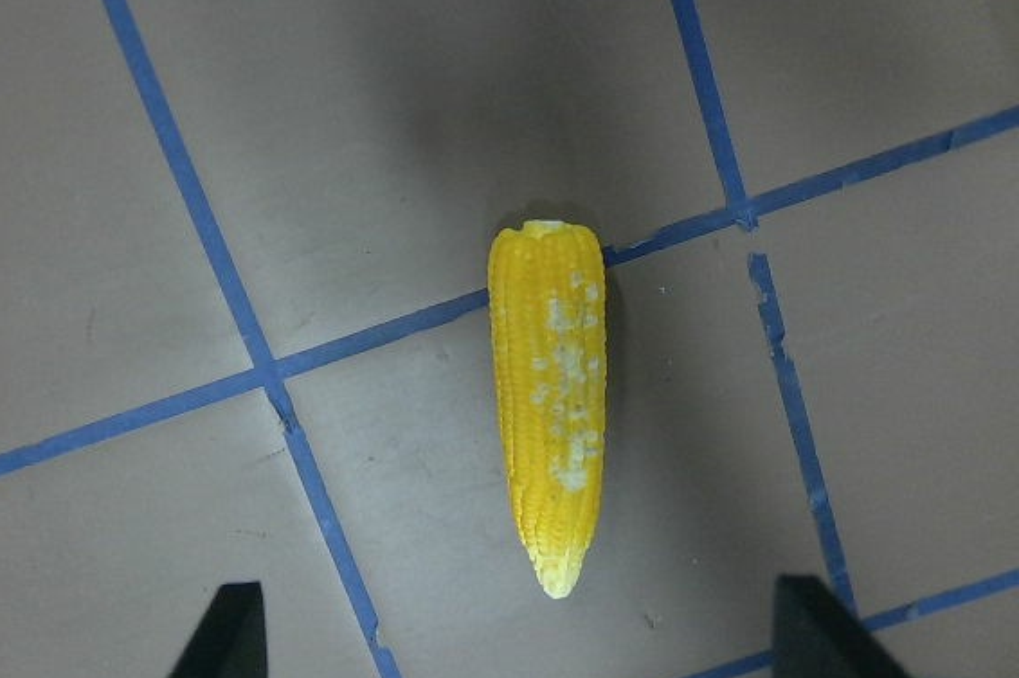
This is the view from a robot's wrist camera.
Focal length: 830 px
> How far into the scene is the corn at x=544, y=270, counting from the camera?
~35.1 centimetres
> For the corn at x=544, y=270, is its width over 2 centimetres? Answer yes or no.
yes
